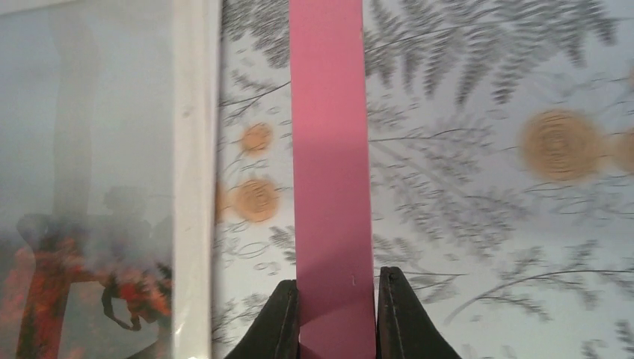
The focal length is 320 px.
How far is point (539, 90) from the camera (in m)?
0.177
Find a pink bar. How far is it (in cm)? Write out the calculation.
Pixel: (333, 212)
Endpoints: (294, 180), (368, 178)
Span in the image = √((368 - 294)² + (180 - 178)²) = 74 px
True span ≈ 1.8 cm
Depth = focal length × true span / span in the image = 320 × 1.8 / 74 = 7.8 cm
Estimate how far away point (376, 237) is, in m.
0.185
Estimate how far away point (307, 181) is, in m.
0.080
